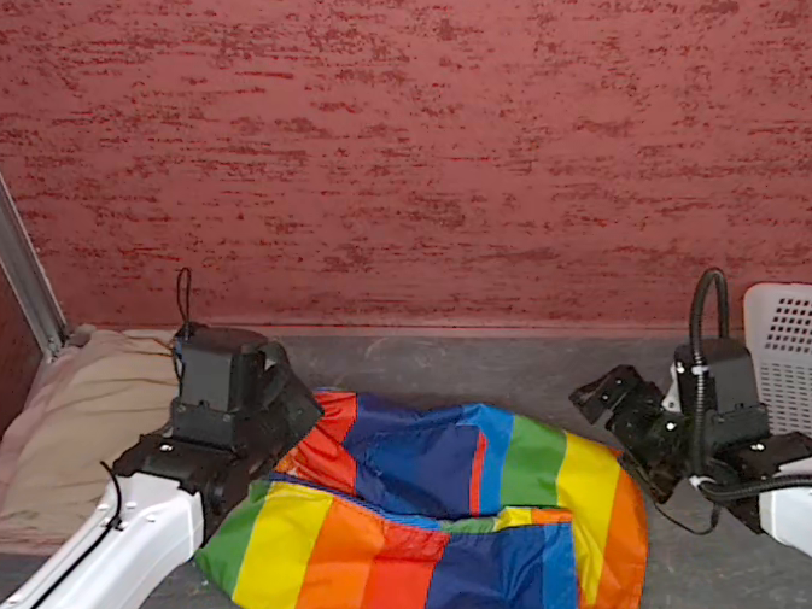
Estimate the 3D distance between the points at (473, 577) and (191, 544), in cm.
41.6
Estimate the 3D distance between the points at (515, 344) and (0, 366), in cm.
69.5
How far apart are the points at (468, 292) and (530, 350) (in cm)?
12.1
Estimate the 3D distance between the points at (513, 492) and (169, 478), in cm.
50.4
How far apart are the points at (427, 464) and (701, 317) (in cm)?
37.0
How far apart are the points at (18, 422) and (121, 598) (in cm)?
66.1
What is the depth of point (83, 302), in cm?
125.8
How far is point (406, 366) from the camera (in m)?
1.225
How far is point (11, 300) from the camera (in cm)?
118.8
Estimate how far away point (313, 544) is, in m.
0.937
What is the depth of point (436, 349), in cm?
124.0
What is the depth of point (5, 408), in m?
1.111
